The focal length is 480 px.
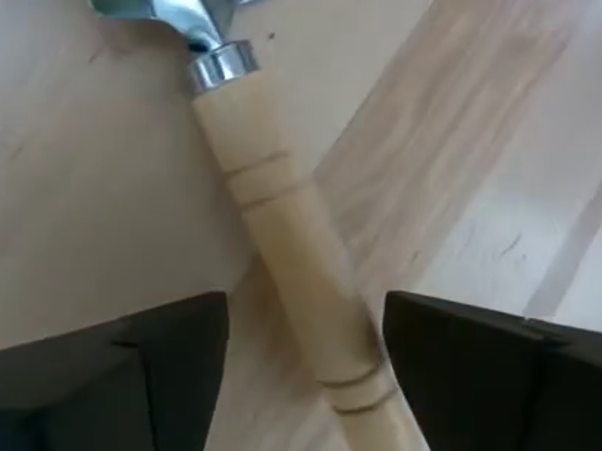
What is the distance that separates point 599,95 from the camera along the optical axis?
0.561ft

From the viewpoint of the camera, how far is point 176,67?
101 mm

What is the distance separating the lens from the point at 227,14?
10.2cm

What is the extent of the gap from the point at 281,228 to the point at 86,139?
0.044 metres

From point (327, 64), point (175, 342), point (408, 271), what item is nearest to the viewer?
point (175, 342)

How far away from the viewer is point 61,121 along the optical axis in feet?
0.299

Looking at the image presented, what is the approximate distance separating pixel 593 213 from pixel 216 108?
149 millimetres

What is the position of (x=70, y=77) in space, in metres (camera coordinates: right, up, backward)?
(-0.045, 0.029, -0.091)

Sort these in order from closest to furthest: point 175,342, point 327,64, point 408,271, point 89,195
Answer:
point 175,342 < point 89,195 < point 327,64 < point 408,271

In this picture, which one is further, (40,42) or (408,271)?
(408,271)

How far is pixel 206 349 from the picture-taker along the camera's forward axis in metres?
0.081

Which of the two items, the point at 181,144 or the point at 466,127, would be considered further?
the point at 466,127

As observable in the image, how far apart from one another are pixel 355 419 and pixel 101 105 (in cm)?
9.2

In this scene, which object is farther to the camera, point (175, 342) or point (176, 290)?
point (176, 290)

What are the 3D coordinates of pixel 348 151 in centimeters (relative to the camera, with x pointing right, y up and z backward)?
(1.2, 1.9, -12.5)

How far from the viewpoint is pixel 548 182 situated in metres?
0.165

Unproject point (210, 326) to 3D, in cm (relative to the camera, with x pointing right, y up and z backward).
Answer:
(-1.7, -1.8, -8.7)

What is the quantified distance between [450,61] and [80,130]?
0.100 meters

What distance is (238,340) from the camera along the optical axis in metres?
0.117

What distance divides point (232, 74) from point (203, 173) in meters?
0.023

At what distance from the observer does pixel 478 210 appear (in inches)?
5.94

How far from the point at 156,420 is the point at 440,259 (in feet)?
0.355

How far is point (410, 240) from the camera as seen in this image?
139 mm
